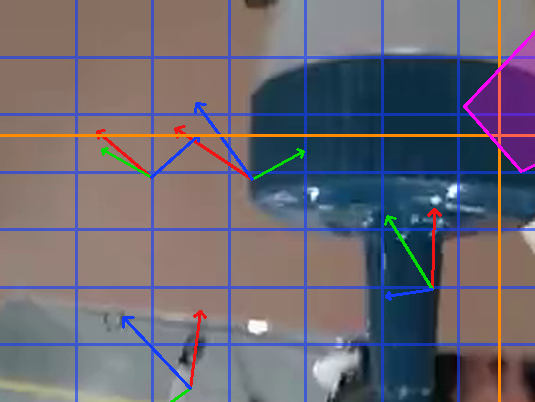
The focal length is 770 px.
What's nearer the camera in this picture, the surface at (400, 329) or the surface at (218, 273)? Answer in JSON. {"estimate": "surface at (400, 329)"}
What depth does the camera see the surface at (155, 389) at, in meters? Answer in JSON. {"estimate_m": 3.063}
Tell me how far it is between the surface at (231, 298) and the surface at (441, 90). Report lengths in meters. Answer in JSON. {"estimate_m": 0.634}
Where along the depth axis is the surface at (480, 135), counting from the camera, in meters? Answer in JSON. {"estimate_m": 0.091}
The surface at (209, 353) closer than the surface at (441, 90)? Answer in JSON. {"estimate": false}
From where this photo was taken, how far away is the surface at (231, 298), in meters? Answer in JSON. {"estimate_m": 0.714}
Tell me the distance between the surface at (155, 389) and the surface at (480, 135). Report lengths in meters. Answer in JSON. {"estimate_m": 3.099}
